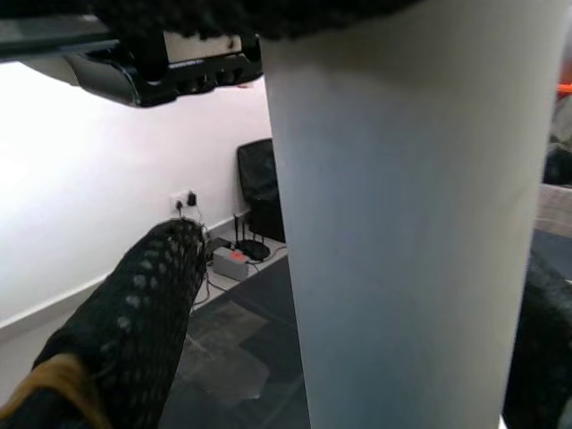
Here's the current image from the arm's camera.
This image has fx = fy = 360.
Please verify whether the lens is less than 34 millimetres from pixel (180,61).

no

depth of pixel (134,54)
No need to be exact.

77 millimetres

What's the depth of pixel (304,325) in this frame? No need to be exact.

71 millimetres

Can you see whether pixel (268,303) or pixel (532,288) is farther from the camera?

pixel (268,303)

